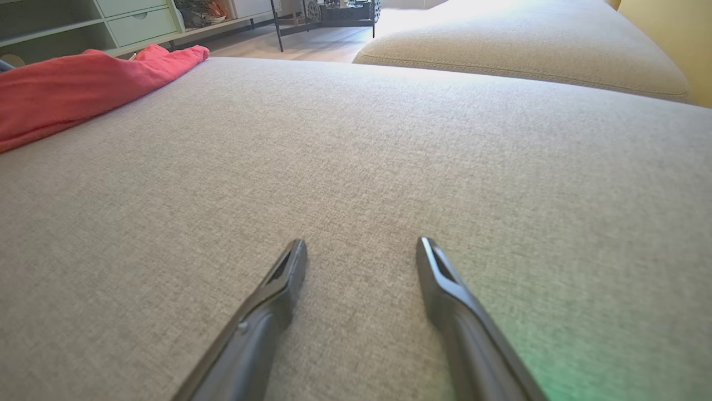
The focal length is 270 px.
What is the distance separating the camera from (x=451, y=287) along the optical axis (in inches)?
3.16

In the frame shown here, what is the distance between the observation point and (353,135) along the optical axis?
0.544ft

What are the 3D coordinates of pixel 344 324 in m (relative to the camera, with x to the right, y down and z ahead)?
(-0.004, 0.032, 0.087)

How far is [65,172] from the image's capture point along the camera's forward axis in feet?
0.548

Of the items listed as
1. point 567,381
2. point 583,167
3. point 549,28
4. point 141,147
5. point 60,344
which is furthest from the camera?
point 549,28

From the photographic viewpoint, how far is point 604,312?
0.082 meters

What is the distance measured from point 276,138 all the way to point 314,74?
0.398ft

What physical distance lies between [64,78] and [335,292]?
11.29 inches

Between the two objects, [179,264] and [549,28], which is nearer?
[179,264]

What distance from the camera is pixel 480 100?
0.190 m

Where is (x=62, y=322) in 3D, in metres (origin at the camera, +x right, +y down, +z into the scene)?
(-0.111, 0.037, 0.098)

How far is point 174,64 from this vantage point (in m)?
0.305

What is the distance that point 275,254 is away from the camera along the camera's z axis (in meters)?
0.108

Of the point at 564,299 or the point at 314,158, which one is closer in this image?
the point at 564,299

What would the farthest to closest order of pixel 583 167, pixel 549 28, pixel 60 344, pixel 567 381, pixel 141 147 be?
1. pixel 549 28
2. pixel 141 147
3. pixel 583 167
4. pixel 60 344
5. pixel 567 381

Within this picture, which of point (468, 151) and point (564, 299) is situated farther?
point (468, 151)

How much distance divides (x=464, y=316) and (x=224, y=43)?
2899 millimetres

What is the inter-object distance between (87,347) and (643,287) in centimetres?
18.9

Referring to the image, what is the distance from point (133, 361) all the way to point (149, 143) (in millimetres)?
151

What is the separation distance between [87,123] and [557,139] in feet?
1.137

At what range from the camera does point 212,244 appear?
0.114 metres

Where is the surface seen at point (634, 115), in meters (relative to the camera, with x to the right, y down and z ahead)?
(0.177, -0.069, 0.168)

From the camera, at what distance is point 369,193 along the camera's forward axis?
12.7 centimetres
